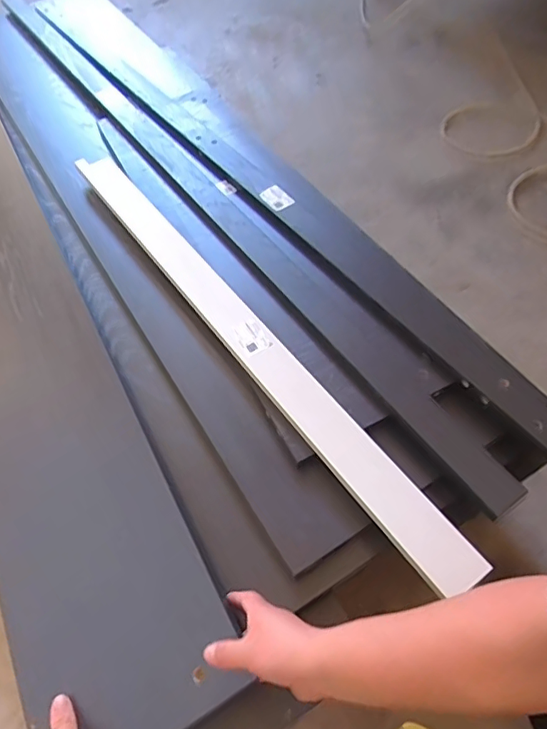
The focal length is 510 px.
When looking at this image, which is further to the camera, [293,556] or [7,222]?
[7,222]

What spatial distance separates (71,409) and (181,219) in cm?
38.0

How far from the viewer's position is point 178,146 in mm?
949

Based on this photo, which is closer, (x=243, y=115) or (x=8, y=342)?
(x=8, y=342)

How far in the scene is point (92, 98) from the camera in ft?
3.435

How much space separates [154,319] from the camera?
78.3 centimetres

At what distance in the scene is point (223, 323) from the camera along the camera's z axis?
2.374 feet

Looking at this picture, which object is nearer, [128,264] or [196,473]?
[196,473]

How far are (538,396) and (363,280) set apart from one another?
28.3 cm

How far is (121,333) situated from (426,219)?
0.724 meters

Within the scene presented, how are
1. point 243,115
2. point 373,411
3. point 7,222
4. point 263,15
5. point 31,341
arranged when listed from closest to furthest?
point 373,411, point 31,341, point 7,222, point 243,115, point 263,15

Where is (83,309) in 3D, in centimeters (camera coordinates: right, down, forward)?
(-28.4, -8.2, 77.2)

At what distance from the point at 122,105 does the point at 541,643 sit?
1.093 meters

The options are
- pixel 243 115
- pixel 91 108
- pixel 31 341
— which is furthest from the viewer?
pixel 243 115

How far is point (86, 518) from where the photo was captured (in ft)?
2.042

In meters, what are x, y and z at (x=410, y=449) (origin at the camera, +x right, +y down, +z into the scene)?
(0.174, 0.109, 0.656)

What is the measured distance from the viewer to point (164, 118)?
0.992 meters

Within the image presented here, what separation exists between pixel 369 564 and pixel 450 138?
106.4 cm

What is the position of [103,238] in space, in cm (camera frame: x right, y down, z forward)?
(-29.0, -21.6, 88.0)

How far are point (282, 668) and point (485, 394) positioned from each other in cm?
39.6

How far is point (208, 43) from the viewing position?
154.2cm

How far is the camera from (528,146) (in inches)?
51.05

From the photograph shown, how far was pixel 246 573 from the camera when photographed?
613mm
